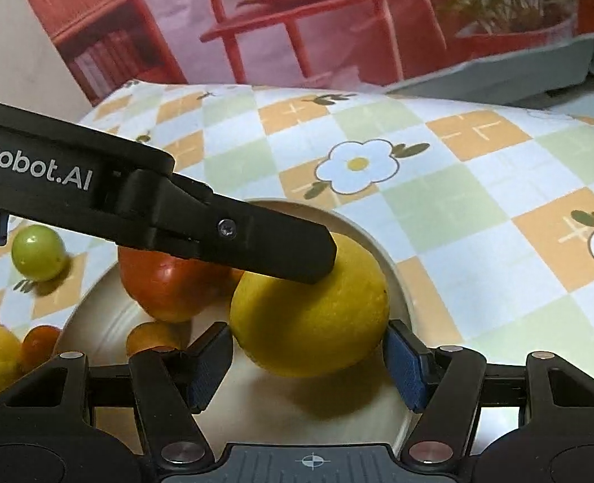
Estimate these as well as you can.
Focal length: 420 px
Distance to the green fruit seen at x=38, y=252 exceeds distance to the apple seen at x=170, y=282 by how much in mm? A rough figure will do.
Answer:
91 millimetres more distance.
Is point x=271, y=417 further back in the scene than point x=574, y=428? (Y/N)
Answer:
Y
Is point x=86, y=279 or is point x=410, y=311 the farther one from the camera?
Answer:
I think point x=86, y=279.
What is the direct line distance between the apple seen at x=170, y=282 and the green fruit seen at x=38, y=252 in mm? A rough figure will do.
Answer:
Best guess: 167 millimetres.
Determine whether point x=303, y=468 is positioned farther from the camera than point x=550, y=60. (Y/N)
Answer:
N
What's the camera depth reading for point x=361, y=182 in mm? A rough figure will do.
Answer:
That's 260 millimetres.
how far is point x=303, y=468 from point x=86, y=279 in real life
Report lengths in mm. A rough figure will do.
Answer:
I get 283 millimetres.
